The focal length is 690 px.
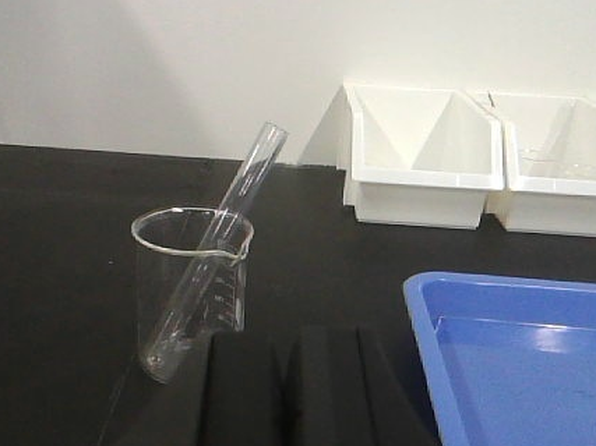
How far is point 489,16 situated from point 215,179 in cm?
39.6

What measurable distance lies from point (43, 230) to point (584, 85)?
67.9 cm

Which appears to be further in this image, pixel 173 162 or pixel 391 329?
pixel 173 162

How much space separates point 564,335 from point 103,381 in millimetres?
340

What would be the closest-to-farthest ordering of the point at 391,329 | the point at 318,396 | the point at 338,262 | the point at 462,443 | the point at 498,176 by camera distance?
the point at 318,396
the point at 462,443
the point at 391,329
the point at 338,262
the point at 498,176

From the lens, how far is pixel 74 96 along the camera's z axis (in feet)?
2.932

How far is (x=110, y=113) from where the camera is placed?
2.960 feet

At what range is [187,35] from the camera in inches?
34.13

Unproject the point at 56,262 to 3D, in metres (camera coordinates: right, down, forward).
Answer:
(-0.209, 0.035, 0.597)

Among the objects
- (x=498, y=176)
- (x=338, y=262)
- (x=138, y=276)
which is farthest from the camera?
(x=498, y=176)

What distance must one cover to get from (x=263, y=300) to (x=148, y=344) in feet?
0.465

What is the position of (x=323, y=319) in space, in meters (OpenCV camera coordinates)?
(0.019, 0.075, 0.537)

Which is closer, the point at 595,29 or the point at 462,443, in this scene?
the point at 462,443

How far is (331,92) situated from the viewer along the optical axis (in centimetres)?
89.4

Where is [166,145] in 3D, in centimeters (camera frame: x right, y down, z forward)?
(-17.6, -10.4, 92.0)

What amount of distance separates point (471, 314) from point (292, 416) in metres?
0.475

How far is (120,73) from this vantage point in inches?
34.78

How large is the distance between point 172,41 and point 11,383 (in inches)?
21.54

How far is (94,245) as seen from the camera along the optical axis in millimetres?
635

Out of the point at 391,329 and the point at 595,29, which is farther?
the point at 595,29

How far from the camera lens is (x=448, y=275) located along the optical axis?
0.552 m

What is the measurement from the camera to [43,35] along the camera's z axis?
0.865m

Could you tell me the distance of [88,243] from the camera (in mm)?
641
